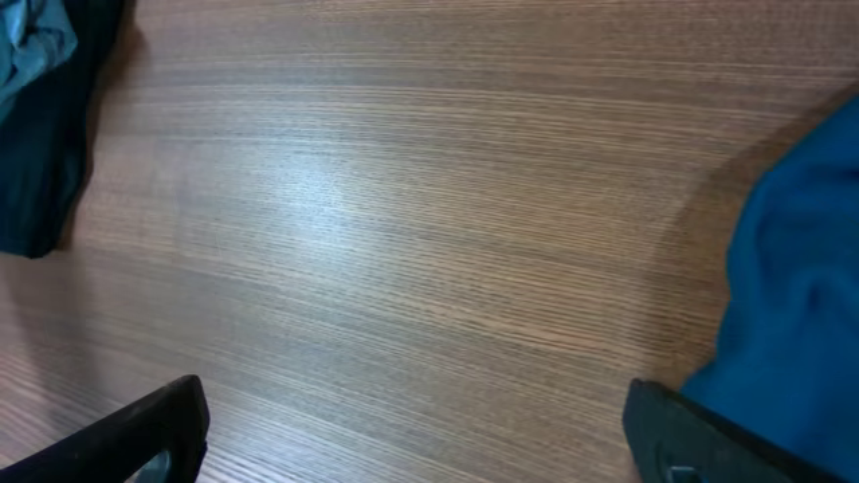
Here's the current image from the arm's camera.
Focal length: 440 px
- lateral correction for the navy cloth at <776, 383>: right
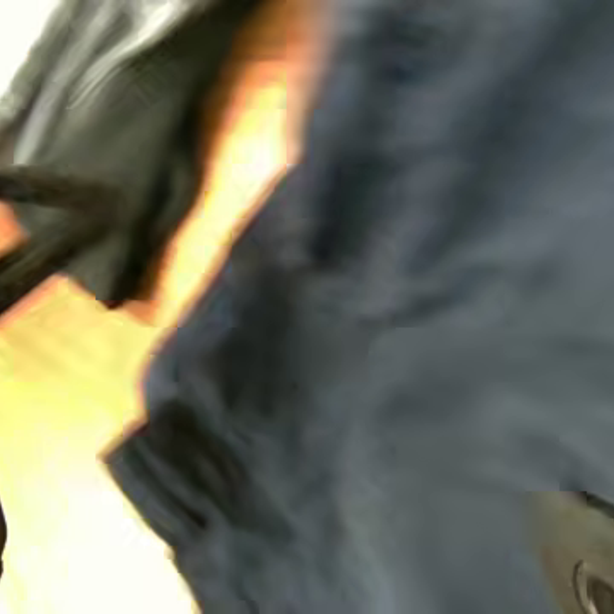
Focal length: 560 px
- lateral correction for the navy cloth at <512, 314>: right
